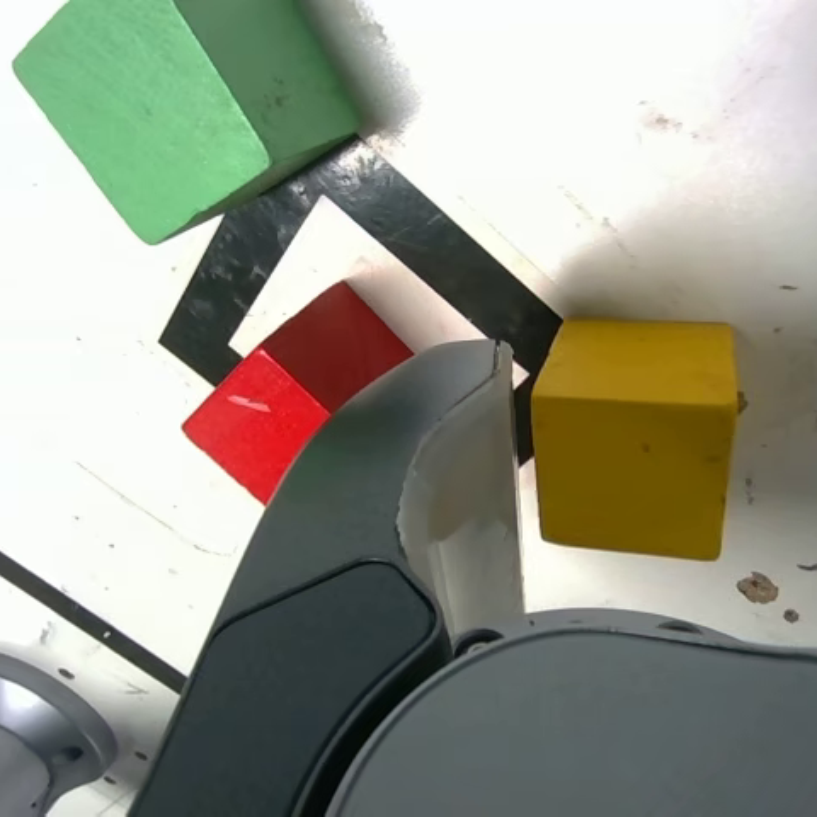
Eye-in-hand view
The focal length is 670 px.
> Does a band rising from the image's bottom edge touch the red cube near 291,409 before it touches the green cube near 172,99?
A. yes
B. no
A
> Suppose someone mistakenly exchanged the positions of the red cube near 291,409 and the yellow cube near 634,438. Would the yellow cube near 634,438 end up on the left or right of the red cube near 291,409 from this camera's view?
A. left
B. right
A
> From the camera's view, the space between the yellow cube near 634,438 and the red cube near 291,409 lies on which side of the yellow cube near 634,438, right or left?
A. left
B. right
A
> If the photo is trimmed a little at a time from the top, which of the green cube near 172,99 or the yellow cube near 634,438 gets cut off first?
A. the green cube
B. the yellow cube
A
